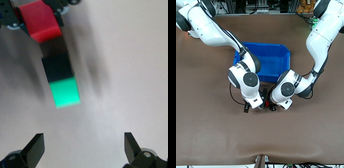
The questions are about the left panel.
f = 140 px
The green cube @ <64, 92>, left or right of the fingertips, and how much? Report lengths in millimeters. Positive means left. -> +29
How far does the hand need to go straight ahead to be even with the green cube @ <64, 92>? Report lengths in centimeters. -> 3
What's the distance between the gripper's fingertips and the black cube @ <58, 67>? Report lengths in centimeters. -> 9
